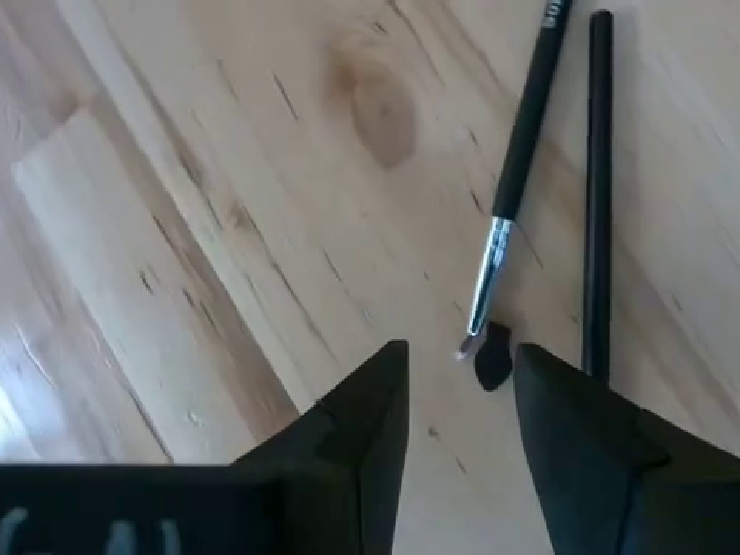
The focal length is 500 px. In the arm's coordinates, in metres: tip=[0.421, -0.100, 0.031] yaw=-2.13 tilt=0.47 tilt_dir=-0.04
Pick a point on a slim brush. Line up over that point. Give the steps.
Slim brush: at (512, 179)
Spot straight below the gripper: (483, 360)
Offset right in the image: about 0.007 m
Offset up in the image: about 0.045 m
Image right, in the arm's axes = (cos(yaw), sin(yaw)) = (cos(-2.13), sin(-2.13)) = (-0.531, -0.848)
Image up, in the arm's axes = (-sin(yaw), cos(yaw)) = (0.848, -0.531)
Move = offset right * image right + offset up * image up = 0.007 * (-0.531, -0.848) + 0.045 * (0.848, -0.531) = (0.034, -0.030) m
Goal = tip + move = (0.421, -0.100) + (0.034, -0.030) = (0.455, -0.130) m
Distance to move = sqrt(0.034^2 + (-0.030)^2) = 0.045 m
Already lined up (within 0.02 m)? 0.045 >= 0.02, so no
